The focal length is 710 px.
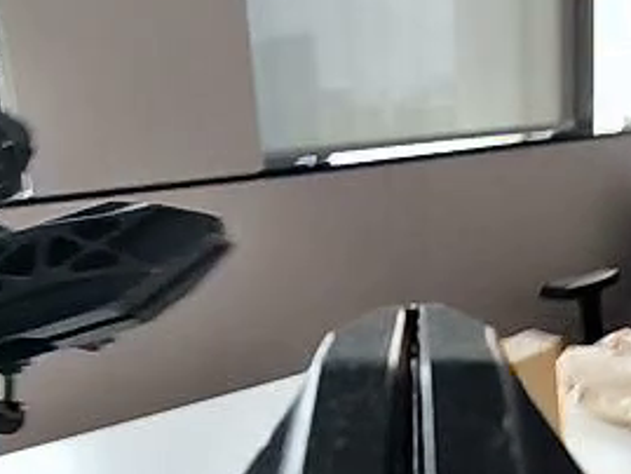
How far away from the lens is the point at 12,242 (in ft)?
0.704

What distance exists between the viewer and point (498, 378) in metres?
0.072

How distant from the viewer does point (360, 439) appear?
6.8 centimetres

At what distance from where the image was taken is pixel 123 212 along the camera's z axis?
0.208 meters

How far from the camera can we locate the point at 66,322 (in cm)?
20.9

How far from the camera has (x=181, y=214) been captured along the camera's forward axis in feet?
0.673

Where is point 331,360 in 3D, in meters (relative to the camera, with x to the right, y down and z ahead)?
(0.002, 0.014, 0.079)

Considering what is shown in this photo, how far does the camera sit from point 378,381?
2.95 inches

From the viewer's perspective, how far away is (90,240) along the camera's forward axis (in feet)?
0.681

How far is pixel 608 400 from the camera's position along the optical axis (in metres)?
0.685
